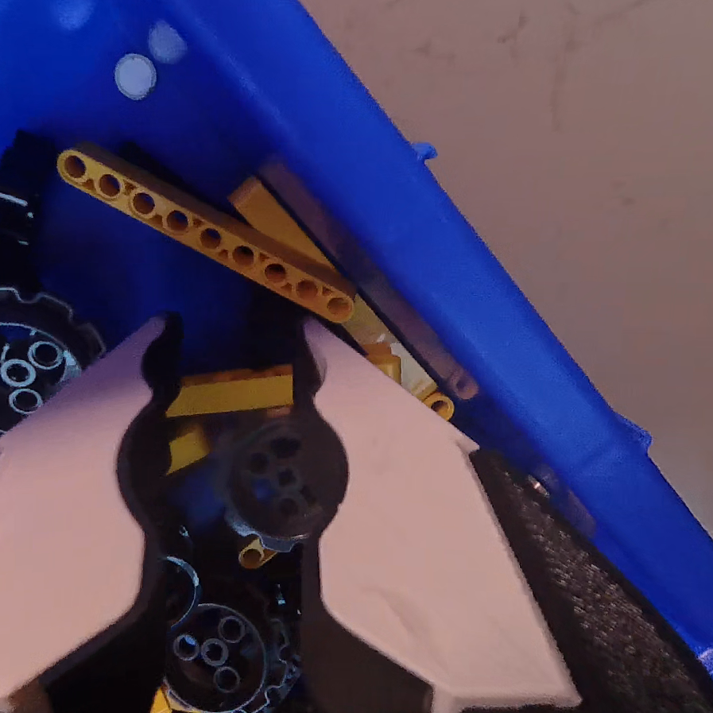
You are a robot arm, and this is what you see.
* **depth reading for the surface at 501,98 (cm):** 16.3
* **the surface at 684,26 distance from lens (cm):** 17.0
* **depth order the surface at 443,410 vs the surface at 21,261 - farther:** surface at 443,410
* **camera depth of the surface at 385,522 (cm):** 8.5
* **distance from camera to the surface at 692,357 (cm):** 20.0
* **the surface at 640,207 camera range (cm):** 18.1
